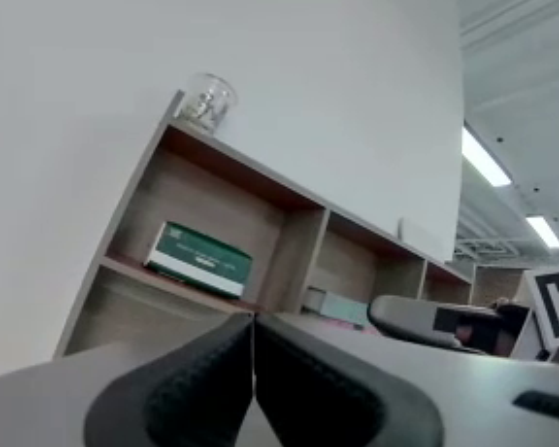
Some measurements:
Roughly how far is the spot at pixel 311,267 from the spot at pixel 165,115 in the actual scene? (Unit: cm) Approx. 33.6 cm.
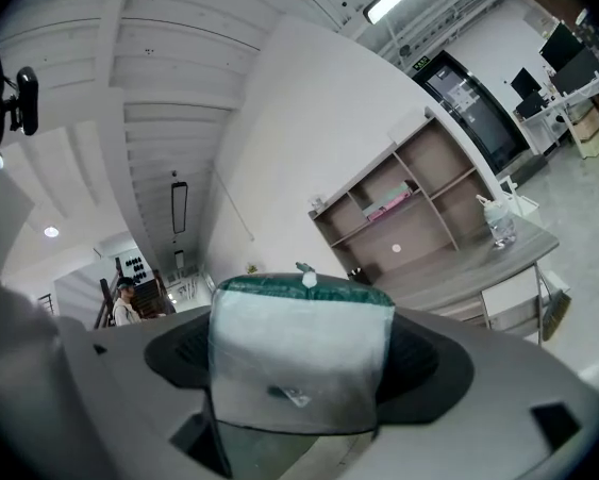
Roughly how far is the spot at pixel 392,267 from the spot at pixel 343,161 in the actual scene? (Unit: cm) Approx. 74.6 cm.
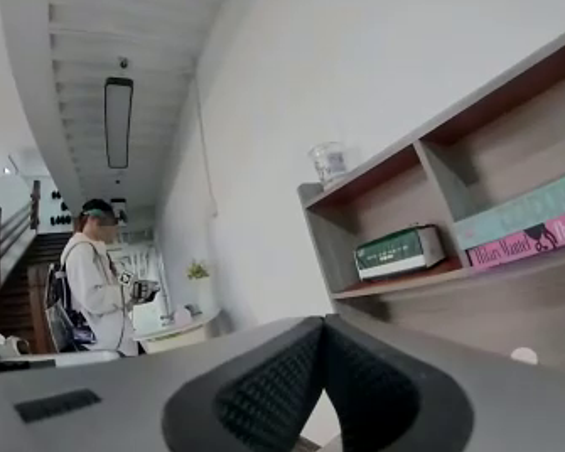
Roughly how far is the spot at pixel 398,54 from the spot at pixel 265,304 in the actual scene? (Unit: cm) Approx. 106.7 cm.
